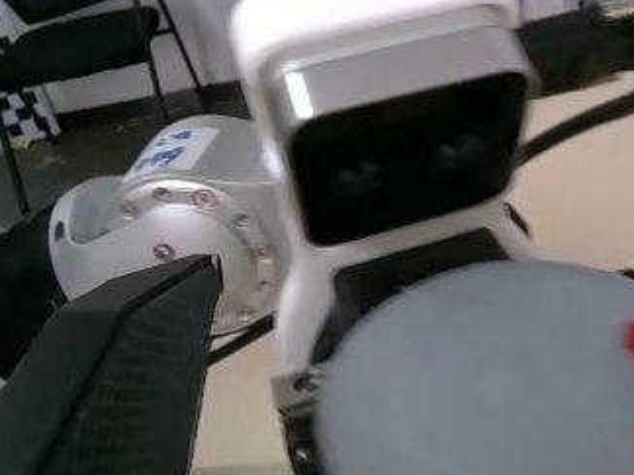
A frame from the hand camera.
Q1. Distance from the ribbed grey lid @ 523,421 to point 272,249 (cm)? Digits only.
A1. 15.2

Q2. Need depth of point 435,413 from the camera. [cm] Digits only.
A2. 8.0

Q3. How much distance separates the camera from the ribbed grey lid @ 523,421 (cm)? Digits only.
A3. 7.7

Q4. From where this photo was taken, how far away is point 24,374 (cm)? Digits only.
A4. 7.3

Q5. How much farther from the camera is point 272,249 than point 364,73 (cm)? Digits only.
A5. 11.2

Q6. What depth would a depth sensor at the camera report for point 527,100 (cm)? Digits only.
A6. 11.8

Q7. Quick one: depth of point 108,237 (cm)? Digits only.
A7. 22.7

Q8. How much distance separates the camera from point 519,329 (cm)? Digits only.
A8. 8.7

